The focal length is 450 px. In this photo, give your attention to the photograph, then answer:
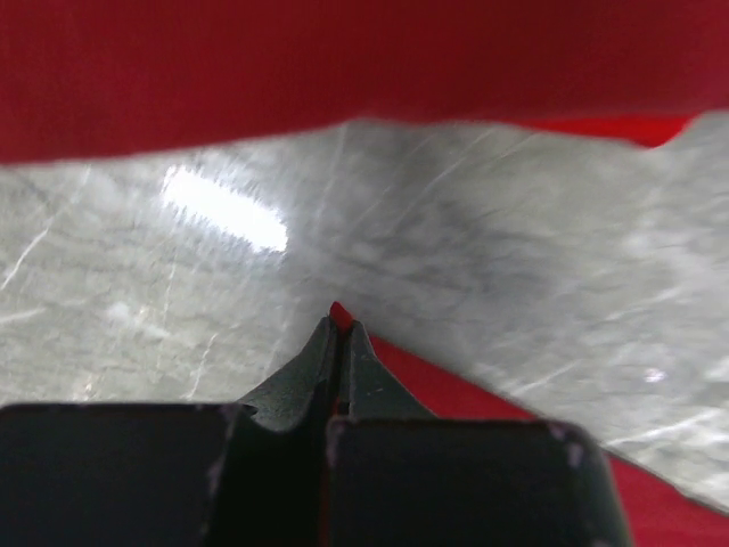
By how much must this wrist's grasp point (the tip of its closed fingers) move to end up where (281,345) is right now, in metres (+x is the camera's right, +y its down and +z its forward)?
(-0.024, 0.008, 0.017)

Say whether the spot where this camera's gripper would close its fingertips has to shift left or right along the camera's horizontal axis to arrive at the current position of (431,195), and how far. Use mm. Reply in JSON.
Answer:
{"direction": "right", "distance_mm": 28}

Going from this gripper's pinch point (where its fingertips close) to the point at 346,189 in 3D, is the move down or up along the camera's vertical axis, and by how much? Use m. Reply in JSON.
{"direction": "up", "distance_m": 0.045}

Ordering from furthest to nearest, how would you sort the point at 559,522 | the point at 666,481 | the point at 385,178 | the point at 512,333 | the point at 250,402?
the point at 666,481 → the point at 512,333 → the point at 385,178 → the point at 250,402 → the point at 559,522

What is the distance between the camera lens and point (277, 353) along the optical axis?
16.8 cm

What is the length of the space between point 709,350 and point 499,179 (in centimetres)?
11.2

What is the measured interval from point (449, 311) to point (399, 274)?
0.079ft

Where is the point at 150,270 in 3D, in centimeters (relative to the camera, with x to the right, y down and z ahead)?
(-7.3, -0.2, 15.3)

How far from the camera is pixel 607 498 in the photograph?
0.098 ft

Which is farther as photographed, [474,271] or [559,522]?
[474,271]

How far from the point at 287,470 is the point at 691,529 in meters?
0.250

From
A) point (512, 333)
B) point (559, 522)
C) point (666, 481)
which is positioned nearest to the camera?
point (559, 522)

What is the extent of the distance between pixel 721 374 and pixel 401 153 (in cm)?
15.7

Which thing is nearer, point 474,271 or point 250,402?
point 250,402

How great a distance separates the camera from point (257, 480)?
4.5 centimetres

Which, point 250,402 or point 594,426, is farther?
point 594,426

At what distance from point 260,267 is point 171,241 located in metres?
0.030

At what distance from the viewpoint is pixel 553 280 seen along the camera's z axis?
0.516 ft

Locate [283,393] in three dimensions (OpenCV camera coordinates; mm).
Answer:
(-15, 22, 85)

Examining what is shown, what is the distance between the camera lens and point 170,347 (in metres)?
0.166

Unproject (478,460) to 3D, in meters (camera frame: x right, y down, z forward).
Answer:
(0.008, 0.013, 0.031)

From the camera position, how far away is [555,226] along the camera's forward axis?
14.9cm

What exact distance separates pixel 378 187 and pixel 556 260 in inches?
2.64

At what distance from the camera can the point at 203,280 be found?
0.155 m

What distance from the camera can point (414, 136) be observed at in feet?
0.447

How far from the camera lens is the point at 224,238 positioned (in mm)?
149

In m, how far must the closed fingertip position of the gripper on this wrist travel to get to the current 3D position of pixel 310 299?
0.018
